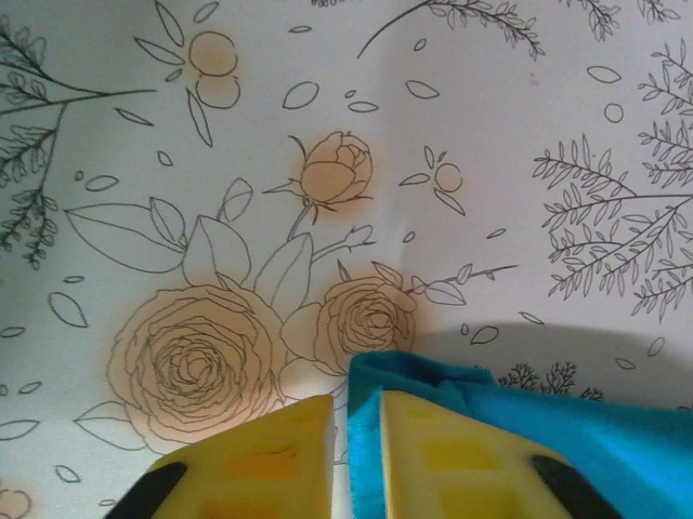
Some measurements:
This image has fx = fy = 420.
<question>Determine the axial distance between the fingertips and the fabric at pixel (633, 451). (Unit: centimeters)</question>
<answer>About 0.9 cm.</answer>
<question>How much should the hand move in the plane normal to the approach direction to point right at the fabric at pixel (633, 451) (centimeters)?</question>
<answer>The gripper should go 7.4 cm to the right and 2.3 cm down.</answer>
